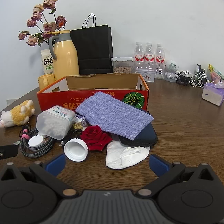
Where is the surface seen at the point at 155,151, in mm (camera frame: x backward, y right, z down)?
(-224, 82, 73)

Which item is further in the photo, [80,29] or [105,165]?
[80,29]

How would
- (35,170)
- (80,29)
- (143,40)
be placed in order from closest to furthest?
(35,170)
(80,29)
(143,40)

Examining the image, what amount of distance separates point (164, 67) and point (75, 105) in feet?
2.023

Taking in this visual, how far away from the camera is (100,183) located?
0.556 feet

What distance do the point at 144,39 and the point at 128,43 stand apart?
0.353 feet

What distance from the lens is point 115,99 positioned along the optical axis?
0.297 metres

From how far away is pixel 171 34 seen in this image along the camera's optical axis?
2.078 feet

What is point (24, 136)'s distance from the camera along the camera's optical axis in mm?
242

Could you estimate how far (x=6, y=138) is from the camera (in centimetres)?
26.4

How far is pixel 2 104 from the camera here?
3.722 ft

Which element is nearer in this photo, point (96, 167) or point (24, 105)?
point (96, 167)

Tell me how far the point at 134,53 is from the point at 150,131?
63.6cm

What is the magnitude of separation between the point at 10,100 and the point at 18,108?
1146 millimetres

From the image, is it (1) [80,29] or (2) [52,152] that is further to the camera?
(1) [80,29]

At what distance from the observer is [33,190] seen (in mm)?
46

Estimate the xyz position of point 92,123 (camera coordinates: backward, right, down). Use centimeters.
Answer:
(-25.0, -3.9, 2.1)

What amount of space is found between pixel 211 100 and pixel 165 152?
0.412 meters

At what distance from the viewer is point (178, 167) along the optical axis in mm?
75

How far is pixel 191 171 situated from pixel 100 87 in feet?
1.682

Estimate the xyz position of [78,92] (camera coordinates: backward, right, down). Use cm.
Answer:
(-32.7, -8.6, -5.3)

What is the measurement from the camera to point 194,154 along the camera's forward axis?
207 millimetres

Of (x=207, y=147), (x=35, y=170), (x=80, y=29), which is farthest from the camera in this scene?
(x=80, y=29)
